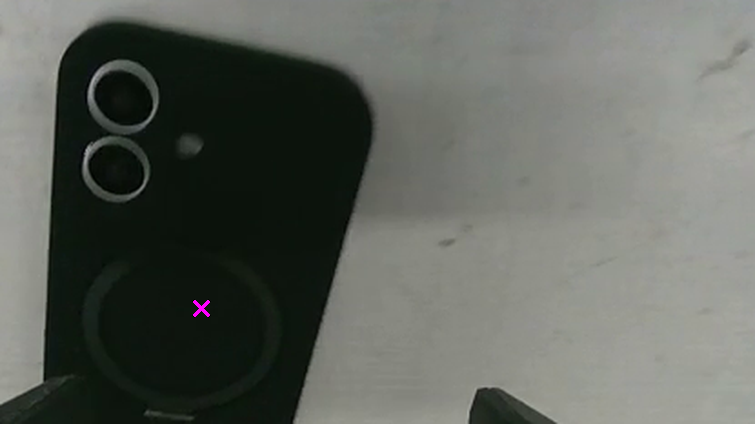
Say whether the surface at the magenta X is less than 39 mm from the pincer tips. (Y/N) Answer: N
